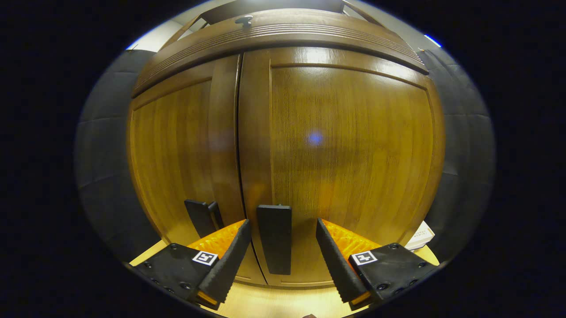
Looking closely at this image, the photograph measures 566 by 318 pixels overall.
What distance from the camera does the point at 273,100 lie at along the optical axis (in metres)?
0.118

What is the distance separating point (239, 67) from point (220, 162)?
117 millimetres

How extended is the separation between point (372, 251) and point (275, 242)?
4.14 inches

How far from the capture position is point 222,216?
5.91 inches

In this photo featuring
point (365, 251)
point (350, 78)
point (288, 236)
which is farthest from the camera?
point (288, 236)

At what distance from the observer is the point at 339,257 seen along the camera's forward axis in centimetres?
6.8

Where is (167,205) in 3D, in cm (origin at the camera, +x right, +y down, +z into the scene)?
(-18.2, 7.6, 15.7)

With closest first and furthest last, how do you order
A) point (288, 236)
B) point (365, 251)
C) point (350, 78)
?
1. point (365, 251)
2. point (350, 78)
3. point (288, 236)

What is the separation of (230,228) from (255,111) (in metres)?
0.129

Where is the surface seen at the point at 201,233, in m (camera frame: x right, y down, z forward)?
(-0.105, 0.103, 0.136)

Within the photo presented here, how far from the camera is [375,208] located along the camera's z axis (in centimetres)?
13.3

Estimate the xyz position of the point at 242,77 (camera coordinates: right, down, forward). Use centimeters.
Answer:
(-4.2, -9.6, 11.4)

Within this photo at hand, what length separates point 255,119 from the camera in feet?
0.402

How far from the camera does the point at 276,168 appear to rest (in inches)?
5.18

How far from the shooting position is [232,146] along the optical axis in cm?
13.1

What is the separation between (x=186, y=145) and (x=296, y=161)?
12.6cm

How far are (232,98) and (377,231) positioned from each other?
0.251m

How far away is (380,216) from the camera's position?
13.5 centimetres

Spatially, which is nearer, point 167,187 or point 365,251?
point 365,251

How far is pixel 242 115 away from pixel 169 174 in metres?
0.136

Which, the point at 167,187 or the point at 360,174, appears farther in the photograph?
the point at 167,187

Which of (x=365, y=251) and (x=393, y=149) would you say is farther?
(x=393, y=149)

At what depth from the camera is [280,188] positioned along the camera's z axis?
0.447 ft
